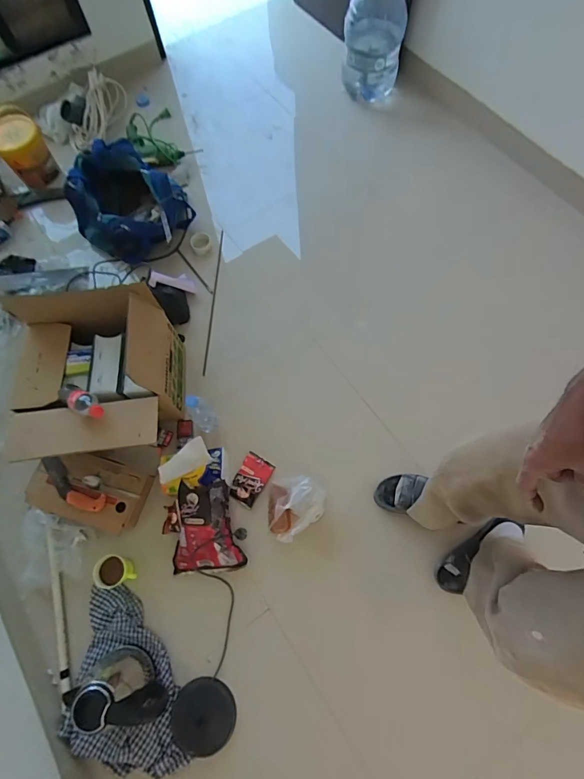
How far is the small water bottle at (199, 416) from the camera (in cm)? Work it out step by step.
Edge pixels: (191, 395), (211, 433)
Physical span: about 12.4 cm
Span in the image = sqrt((211 - 191)^2 + (433 - 395)^2) = 43 px
Focal length: about 400 px
Depth = focal length * physical span / span in the image = 400 * 12.4 / 43 = 115.3 cm
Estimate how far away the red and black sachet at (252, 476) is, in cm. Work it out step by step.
Edge pixels: (263, 458), (238, 501)
Physical span: about 15.1 cm
Span in the image = sqrt((263 - 238)^2 + (501 - 458)^2) = 50 px
Depth = focal length * physical span / span in the image = 400 * 15.1 / 50 = 120.8 cm
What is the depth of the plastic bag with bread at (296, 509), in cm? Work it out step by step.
Edge pixels: (289, 476), (289, 542)
Physical span: about 18.5 cm
Span in the image = 542 - 476 = 66 px
Depth = focal length * physical span / span in the image = 400 * 18.5 / 66 = 112.1 cm
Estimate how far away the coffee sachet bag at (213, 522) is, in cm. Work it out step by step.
Edge pixels: (216, 481), (216, 570)
Physical span: about 24.8 cm
Span in the image = 570 - 481 = 89 px
Depth = focal length * physical span / span in the image = 400 * 24.8 / 89 = 111.5 cm
